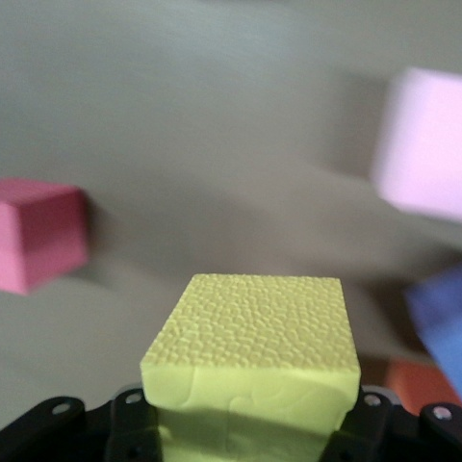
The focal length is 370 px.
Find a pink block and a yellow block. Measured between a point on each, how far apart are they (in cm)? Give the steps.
Pink block: pixel (30, 221), depth ≈ 23.5 cm
Yellow block: pixel (250, 371), depth ≈ 10.2 cm
Gap in the image plane ≈ 16.0 cm
Depth gap = 23.5 - 10.2 = 13.3 cm
Straight-line distance = √(gap in the image plane² + depth gap²) = √(16.0² + 13.3²) = 20.8 cm
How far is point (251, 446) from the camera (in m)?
0.112
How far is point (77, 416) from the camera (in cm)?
10.5
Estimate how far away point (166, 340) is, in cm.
11.4
